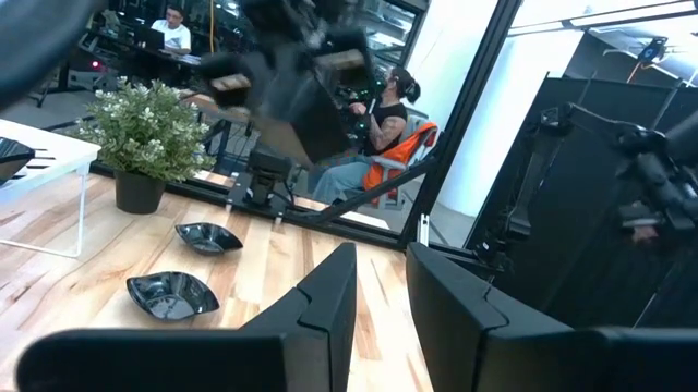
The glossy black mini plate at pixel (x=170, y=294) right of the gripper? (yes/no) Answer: No.
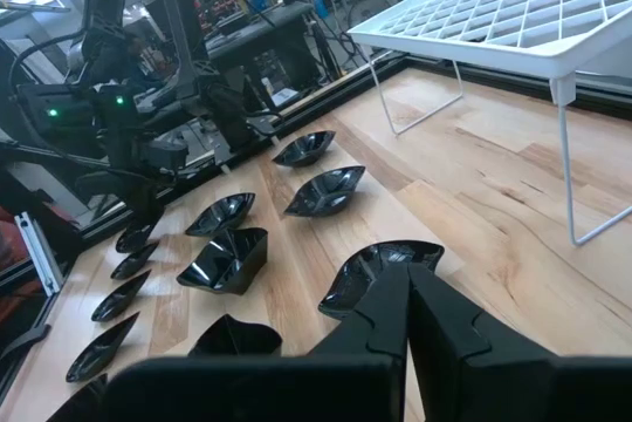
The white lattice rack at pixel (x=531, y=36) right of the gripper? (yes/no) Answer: Yes.
